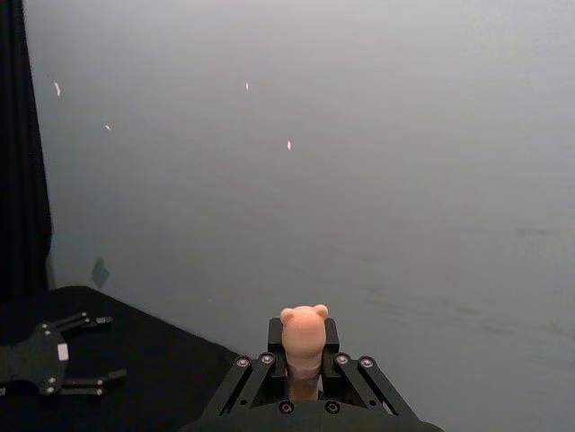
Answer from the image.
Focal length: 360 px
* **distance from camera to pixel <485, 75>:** 0.38 m.
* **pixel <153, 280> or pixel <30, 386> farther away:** Pixel <153, 280>.
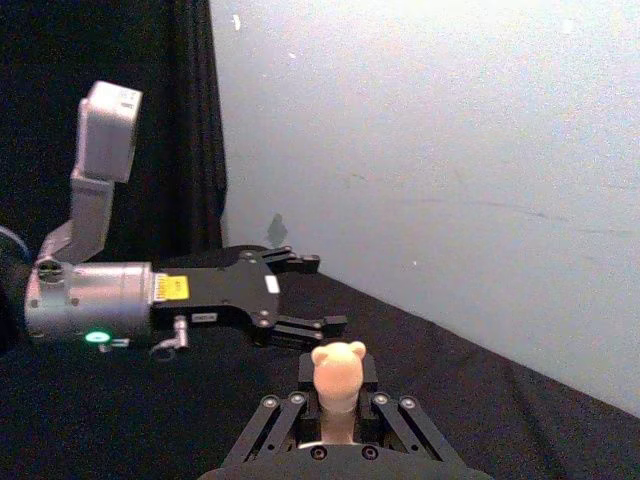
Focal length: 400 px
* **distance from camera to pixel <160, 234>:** 0.93 m.
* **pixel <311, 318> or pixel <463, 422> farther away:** Pixel <311, 318>.
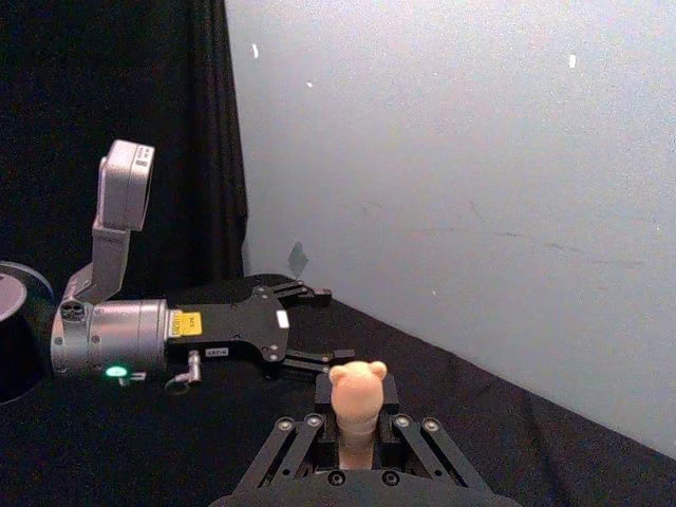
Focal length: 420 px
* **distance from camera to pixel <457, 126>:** 0.51 m.
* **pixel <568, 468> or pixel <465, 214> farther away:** Pixel <465, 214>.
